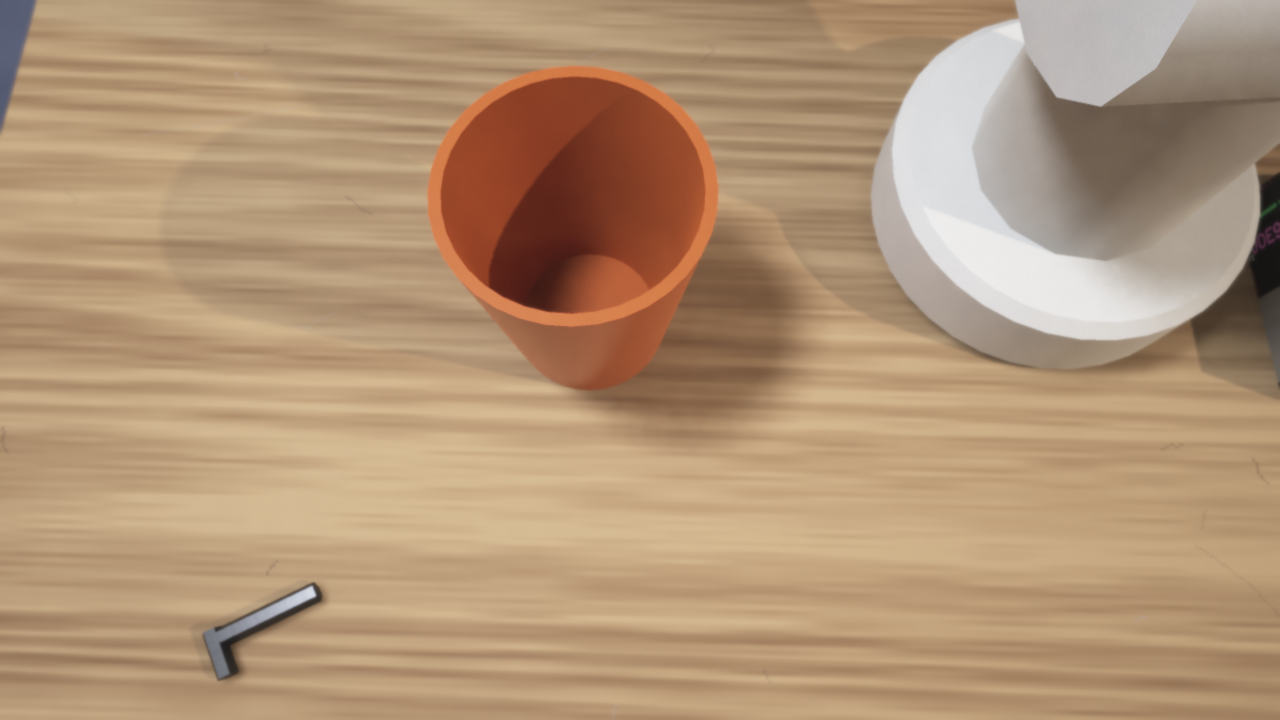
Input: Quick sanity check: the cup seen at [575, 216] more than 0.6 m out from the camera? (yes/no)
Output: No
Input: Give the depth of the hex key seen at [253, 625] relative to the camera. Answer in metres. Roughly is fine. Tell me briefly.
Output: Approximately 0.26 m.
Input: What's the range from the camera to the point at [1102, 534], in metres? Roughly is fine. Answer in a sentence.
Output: It's about 0.28 m away.
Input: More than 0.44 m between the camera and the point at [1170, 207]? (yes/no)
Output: No
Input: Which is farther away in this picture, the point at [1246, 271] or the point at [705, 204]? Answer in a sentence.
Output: That would be the point at [1246, 271].
